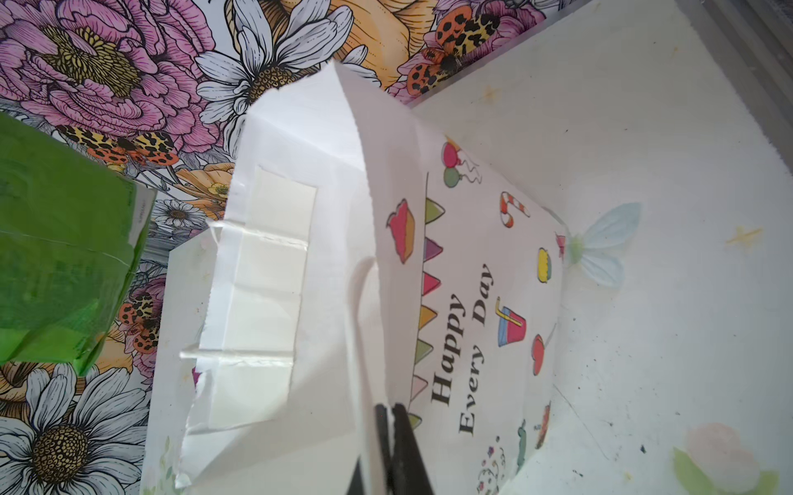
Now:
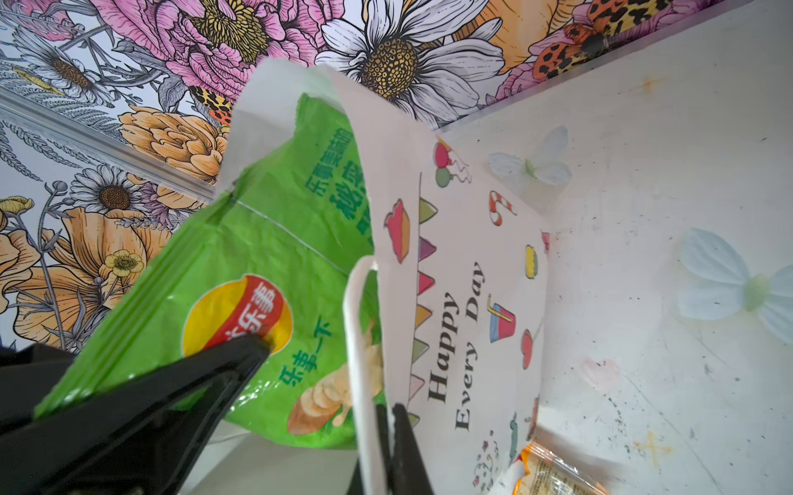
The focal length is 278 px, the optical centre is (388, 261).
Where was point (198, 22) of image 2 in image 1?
[52, 59]
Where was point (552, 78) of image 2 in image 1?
[424, 93]
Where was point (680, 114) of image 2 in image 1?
[513, 116]
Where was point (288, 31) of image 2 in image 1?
[159, 64]
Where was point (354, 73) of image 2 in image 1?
[242, 100]
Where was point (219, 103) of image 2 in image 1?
[98, 140]
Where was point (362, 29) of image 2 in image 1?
[238, 59]
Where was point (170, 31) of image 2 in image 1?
[19, 70]
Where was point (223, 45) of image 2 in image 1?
[88, 81]
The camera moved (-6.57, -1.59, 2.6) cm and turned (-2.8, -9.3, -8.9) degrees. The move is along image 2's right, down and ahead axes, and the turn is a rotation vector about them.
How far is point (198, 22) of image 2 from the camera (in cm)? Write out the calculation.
Match in image 1: (52, 59)
Lens distortion: small, but non-square pixels can throw off triangulation
Depth by eye ≈ 38.3 cm
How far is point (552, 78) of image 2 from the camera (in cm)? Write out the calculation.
Match in image 1: (424, 93)
Lens distortion: small, but non-square pixels can throw off triangulation
Depth by eye ≈ 42.1 cm
